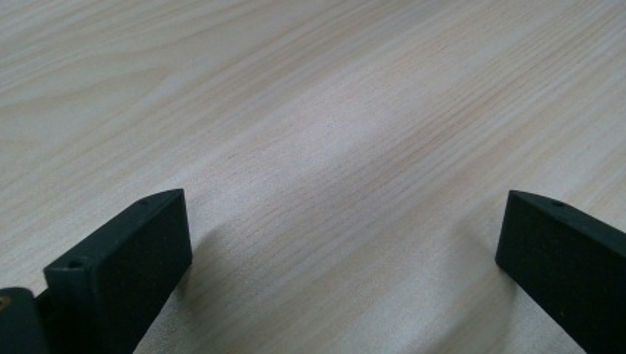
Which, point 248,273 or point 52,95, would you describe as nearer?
point 248,273

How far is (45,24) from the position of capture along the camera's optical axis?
0.600 feet

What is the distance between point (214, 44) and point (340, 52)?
0.07m

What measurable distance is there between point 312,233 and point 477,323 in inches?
2.61

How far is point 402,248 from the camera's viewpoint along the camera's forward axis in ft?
0.40

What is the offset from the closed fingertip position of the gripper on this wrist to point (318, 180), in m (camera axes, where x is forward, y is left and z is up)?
(0.024, 0.008, 0.005)

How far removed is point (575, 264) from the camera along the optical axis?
7.2cm

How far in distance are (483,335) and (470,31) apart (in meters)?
0.16

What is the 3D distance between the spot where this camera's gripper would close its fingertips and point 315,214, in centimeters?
2.1

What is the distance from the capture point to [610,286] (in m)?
0.06

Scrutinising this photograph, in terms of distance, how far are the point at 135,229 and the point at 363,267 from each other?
0.264ft

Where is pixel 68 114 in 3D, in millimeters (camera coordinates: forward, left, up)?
(153, 117, 30)

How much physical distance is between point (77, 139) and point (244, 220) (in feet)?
0.29

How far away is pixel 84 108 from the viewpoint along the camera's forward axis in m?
0.15

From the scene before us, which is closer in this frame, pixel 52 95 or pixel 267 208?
pixel 267 208

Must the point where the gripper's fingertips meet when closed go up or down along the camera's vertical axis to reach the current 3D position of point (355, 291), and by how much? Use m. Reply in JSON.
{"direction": "down", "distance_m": 0.035}

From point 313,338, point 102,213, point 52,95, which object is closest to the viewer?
point 313,338

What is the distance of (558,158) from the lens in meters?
0.14

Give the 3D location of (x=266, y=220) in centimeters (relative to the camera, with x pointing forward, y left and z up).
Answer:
(12.8, 1.8, -1.8)

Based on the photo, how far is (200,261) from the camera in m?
0.12

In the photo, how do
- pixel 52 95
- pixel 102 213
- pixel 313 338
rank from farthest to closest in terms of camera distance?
1. pixel 52 95
2. pixel 102 213
3. pixel 313 338

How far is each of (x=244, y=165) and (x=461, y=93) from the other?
111 mm

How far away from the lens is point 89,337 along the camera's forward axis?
0.06 metres

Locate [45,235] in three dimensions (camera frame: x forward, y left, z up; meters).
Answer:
(0.125, 0.105, -0.023)

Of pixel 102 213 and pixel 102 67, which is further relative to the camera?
pixel 102 67

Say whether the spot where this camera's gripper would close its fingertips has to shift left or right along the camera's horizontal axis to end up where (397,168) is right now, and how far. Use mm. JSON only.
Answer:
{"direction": "right", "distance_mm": 27}

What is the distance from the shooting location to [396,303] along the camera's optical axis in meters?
0.11
